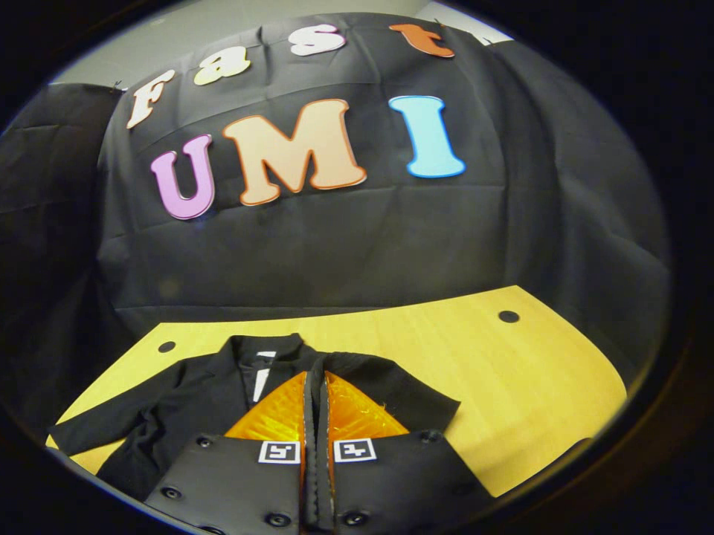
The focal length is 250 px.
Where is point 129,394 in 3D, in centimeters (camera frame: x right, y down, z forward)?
(-40.9, 26.3, 23.8)

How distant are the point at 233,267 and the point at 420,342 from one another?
59.2 cm

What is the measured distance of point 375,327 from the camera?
1.686 ft

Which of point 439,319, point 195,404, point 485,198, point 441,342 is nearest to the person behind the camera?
point 195,404

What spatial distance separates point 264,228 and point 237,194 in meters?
0.148

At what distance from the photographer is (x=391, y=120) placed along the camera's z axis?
1.850 feet

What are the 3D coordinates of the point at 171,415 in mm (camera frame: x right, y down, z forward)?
(-284, 267, 232)

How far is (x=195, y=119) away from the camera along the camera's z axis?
21.18 inches

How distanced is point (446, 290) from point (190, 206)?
2.767 ft

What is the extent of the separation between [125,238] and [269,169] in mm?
691

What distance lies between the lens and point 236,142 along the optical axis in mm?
579

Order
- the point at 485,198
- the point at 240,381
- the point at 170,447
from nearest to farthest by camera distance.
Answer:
1. the point at 170,447
2. the point at 240,381
3. the point at 485,198

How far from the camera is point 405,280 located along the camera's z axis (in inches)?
27.21

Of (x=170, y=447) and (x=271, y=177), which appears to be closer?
(x=170, y=447)

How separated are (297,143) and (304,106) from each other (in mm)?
143

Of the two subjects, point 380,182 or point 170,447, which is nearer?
point 170,447

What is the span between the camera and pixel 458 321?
0.491 m

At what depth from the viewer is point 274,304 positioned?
729 mm

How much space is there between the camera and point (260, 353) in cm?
43.0

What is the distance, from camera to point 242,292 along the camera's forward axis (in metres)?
0.719

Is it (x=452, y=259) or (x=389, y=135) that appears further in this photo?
(x=452, y=259)

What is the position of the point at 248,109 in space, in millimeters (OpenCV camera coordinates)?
(-288, -564, 547)

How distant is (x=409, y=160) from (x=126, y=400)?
2.943 feet
